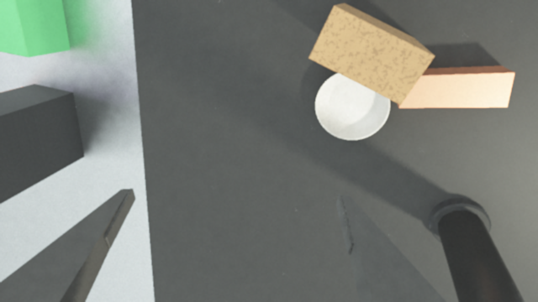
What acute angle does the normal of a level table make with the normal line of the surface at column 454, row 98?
0 deg

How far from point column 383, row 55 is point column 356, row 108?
0.192 meters

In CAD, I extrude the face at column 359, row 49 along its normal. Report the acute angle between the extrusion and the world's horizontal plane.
90 deg

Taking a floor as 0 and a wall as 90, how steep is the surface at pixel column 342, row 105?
0 deg

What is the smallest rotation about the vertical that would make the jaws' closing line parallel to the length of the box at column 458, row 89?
7 deg

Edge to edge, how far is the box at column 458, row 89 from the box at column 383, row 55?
0.006 meters

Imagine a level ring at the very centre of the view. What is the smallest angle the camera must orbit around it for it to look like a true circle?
30 deg

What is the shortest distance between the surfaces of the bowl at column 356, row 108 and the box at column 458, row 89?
0.010 meters

